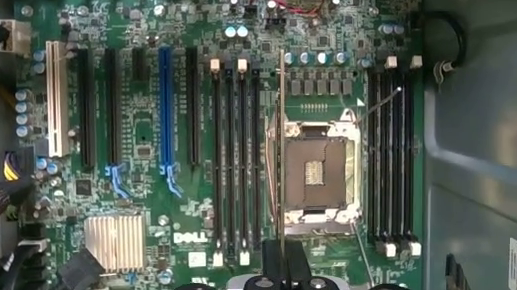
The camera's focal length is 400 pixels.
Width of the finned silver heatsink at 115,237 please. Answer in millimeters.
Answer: roughly 45 millimeters
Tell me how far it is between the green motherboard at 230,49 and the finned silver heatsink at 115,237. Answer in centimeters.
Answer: About 17.4 centimeters.
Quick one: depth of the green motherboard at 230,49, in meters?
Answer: That's 0.315 meters.
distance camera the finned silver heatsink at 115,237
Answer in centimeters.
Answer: Around 30.8 centimeters.
